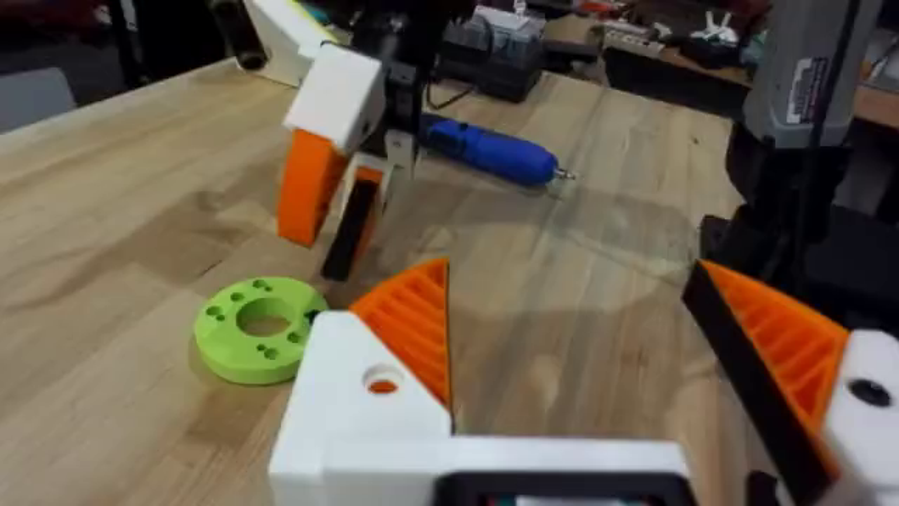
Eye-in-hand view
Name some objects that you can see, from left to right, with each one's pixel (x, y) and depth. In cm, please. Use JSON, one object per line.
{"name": "green plastic ring", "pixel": [235, 356], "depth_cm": 32.3}
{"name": "blue electric screwdriver", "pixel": [524, 163], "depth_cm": 56.5}

